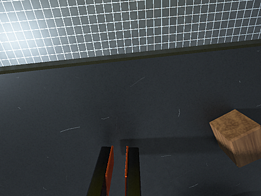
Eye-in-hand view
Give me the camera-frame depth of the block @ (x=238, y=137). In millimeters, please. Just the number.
108
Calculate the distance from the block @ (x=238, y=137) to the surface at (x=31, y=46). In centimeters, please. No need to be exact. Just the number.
82
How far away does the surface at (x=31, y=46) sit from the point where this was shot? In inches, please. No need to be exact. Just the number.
26
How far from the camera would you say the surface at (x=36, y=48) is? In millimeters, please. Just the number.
657
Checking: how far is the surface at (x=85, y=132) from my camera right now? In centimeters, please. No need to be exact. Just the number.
13
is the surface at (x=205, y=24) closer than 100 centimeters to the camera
yes
